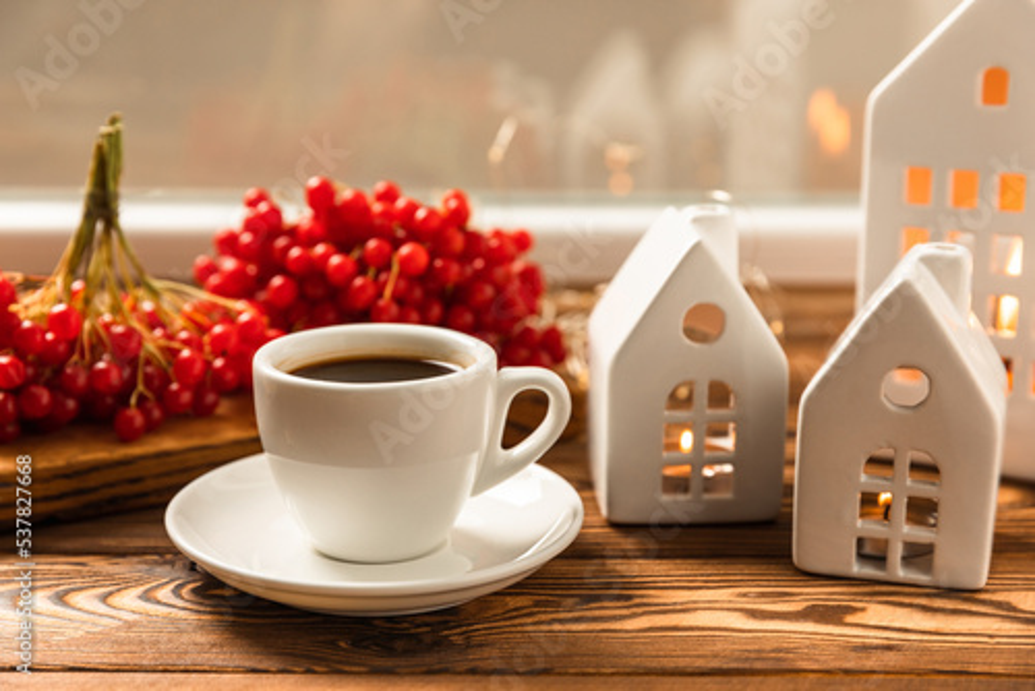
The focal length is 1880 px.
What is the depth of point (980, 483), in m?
0.552
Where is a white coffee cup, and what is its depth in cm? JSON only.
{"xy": [390, 437], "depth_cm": 53.7}
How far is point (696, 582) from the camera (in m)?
0.573
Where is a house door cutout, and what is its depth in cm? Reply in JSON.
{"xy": [897, 514], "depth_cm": 56.3}
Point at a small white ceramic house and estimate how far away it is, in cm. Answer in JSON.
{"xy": [905, 435], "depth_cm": 55.4}
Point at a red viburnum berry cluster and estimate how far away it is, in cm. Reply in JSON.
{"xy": [386, 267], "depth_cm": 69.5}
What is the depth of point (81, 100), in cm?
91.9
